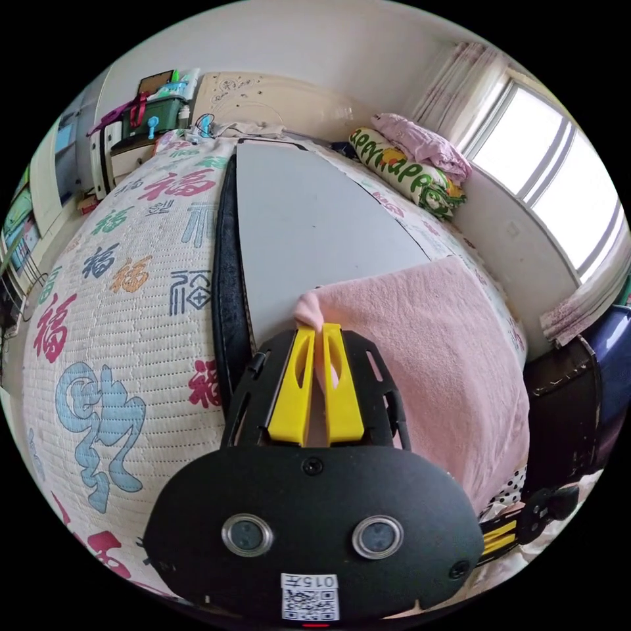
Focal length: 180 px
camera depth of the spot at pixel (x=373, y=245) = 14 in.
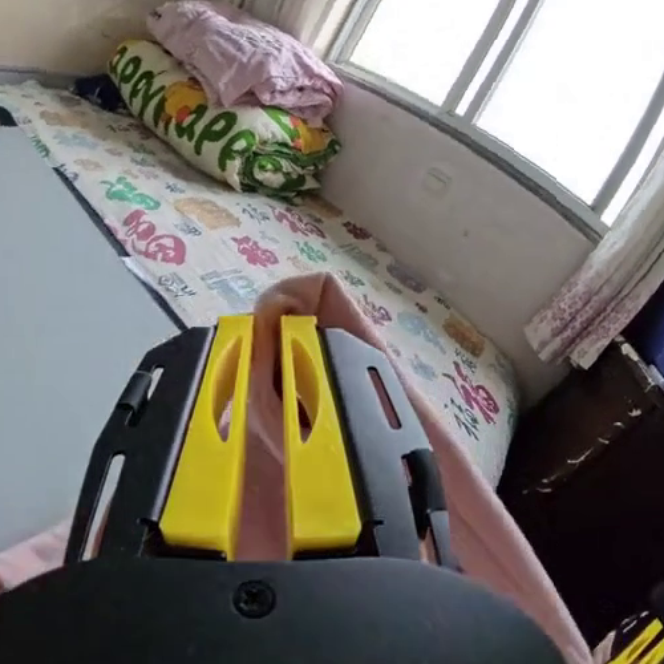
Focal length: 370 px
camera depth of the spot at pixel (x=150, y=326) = 22 in.
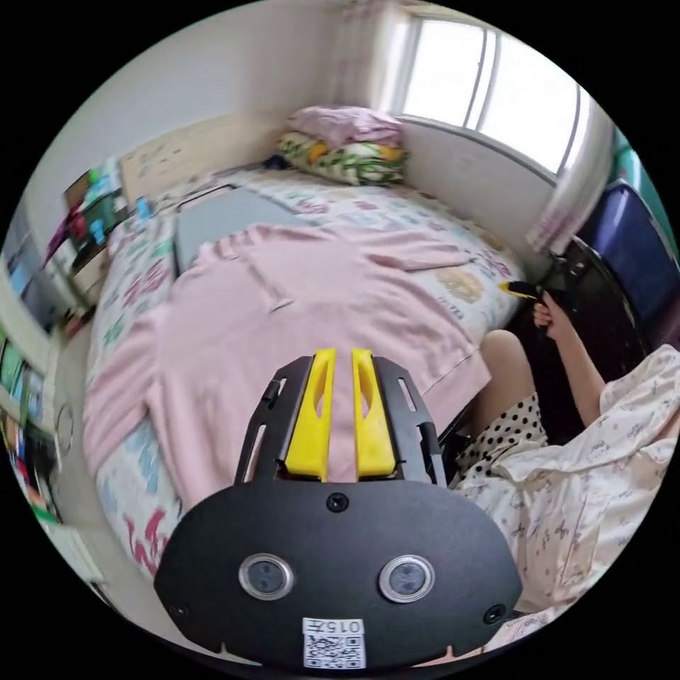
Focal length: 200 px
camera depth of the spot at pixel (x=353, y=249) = 25 in.
